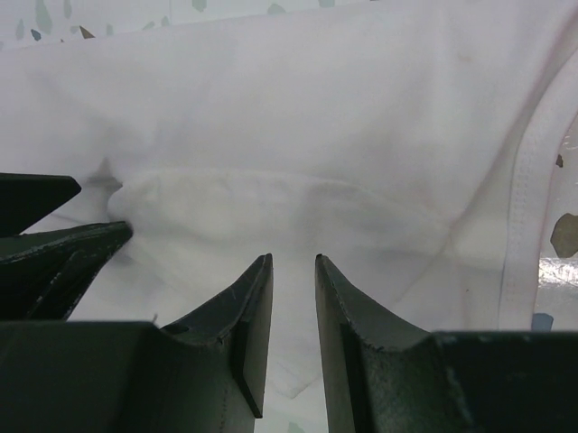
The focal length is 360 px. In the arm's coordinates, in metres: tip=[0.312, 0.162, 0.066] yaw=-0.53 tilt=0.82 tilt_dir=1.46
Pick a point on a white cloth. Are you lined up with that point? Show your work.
White cloth: pixel (352, 134)
Spot straight below the gripper: (333, 241)
Error right in the picture ≈ 0.011 m
Error up in the picture ≈ 0.058 m
Picture right, in the arm's axes = (cos(yaw), sin(yaw)) = (cos(-0.53), sin(-0.53)) = (0.863, -0.506)
Picture up, in the arm's axes = (-sin(yaw), cos(yaw)) = (0.506, 0.863)
Move = error right × picture right + error up × picture up = 0.011 × (0.863, -0.506) + 0.058 × (0.506, 0.863) = (0.039, 0.044) m
Target = tip + move = (0.312, 0.162) + (0.039, 0.044) = (0.351, 0.206) m
Length of the move = √(0.039² + 0.044²) = 0.059 m
Lined up (within 0.02 m)? 0.059 ≥ 0.02, so no
